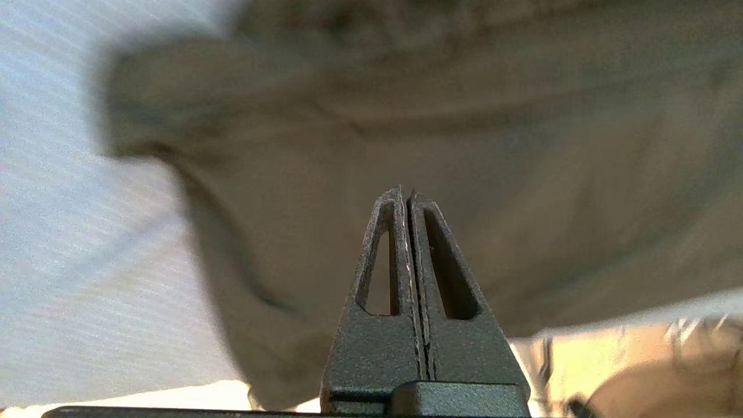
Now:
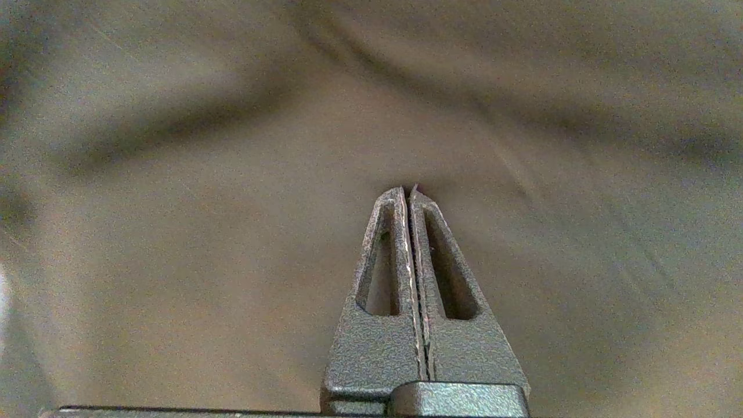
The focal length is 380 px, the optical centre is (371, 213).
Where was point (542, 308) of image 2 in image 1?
[485, 160]
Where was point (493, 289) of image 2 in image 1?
[459, 151]
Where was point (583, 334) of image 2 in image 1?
[508, 171]
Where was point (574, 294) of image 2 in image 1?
[501, 149]
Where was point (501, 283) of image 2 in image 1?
[462, 148]
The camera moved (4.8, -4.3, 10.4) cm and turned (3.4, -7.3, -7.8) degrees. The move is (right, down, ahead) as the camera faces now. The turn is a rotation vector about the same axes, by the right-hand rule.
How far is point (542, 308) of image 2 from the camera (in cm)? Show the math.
Same point in image 1: (485, 160)
Lens distortion: small
Corrected for the turn = (485, 160) rotated by (-3.4, 7.3, 7.8) degrees = (544, 201)
Shift in y = 201 − 308 = -107 px
Pixels from centre = 201 − 213 = -12 px
Depth = (focal length × move down − pixels from centre × move ahead) ÷ shift = (380 × (-4.3) − (-12) × 10.4) ÷ (-107) = (-1634 − (-124.8)) ÷ (-107) = -1509.2 ÷ (-107) = 14.1 cm
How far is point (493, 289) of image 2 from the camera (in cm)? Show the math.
Same point in image 1: (459, 151)
Lens distortion: small
Corrected for the turn = (459, 151) rotated by (-3.4, 7.3, 7.8) degrees = (517, 188)
Shift in y = 188 − 289 = -101 px
Pixels from centre = 188 − 213 = -25 px
Depth = (focal length × move down − pixels from centre × move ahead) ÷ shift = (380 × (-4.3) − (-25) × 10.4) ÷ (-101) = (-1634 − (-260)) ÷ (-101) = -1374 ÷ (-101) = 13.6 cm
